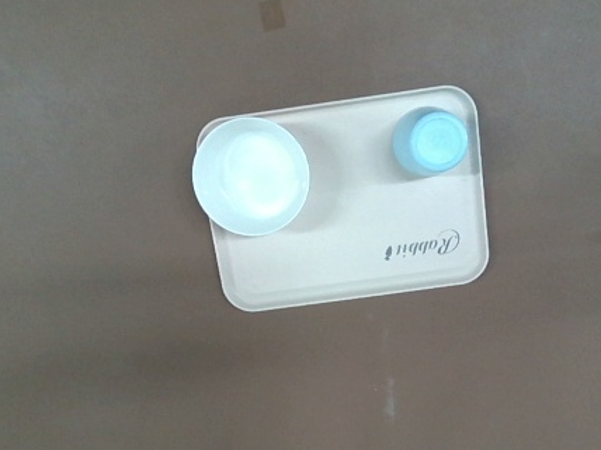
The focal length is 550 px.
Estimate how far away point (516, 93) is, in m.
0.588
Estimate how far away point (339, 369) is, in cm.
65.7
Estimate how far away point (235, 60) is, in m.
0.583
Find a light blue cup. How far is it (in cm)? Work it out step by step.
Location: (430, 138)
Edge pixels: (431, 108), (431, 174)
Size in pixels = 174 - 108 = 66 px
Actual size ~ 6.2 cm
Distance = focal length * actual size / size in pixels = 550 * 6.2 / 66 = 51.7 cm
